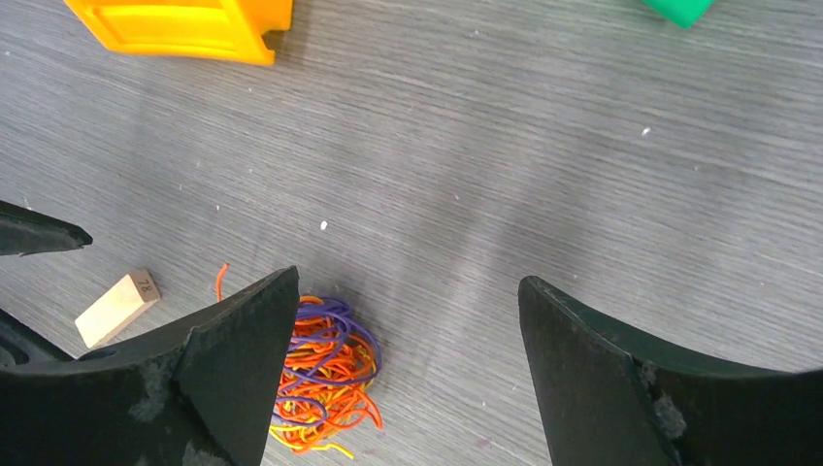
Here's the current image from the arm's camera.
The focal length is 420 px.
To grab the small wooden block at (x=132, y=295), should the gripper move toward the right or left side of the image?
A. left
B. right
A
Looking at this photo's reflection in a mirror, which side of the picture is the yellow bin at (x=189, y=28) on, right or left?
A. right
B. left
A
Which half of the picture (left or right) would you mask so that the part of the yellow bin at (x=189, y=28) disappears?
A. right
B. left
B
